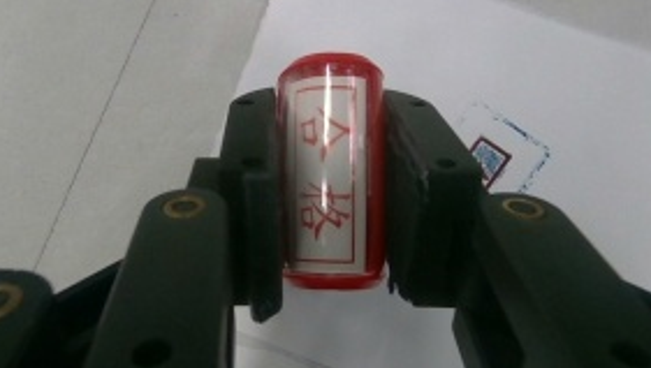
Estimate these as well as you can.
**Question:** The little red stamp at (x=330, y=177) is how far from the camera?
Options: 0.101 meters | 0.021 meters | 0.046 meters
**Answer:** 0.101 meters

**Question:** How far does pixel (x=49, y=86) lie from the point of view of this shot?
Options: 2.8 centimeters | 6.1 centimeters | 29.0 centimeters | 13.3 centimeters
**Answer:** 13.3 centimeters

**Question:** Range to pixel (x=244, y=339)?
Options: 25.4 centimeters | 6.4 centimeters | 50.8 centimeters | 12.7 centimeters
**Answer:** 12.7 centimeters

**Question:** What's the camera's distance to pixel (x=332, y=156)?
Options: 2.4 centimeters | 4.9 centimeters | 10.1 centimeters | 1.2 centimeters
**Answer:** 10.1 centimeters

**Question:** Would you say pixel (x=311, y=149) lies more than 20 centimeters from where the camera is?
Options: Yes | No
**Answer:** No

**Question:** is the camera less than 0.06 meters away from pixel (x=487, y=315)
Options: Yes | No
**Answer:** No

